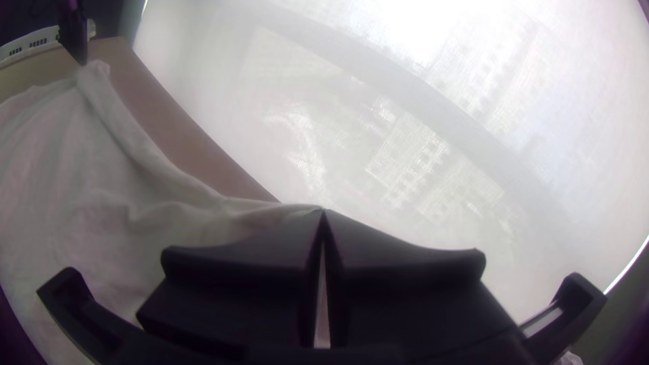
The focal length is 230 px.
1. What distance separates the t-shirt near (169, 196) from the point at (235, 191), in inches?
Somewhere around 3.0 in.
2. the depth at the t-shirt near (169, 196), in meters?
It's 0.181 m away.
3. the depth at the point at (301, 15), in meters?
Approximately 0.413 m.
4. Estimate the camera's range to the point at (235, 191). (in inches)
Approximately 9.5 in.
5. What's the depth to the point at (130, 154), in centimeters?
That's 18.2 cm.
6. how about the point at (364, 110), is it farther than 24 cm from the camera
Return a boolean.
true
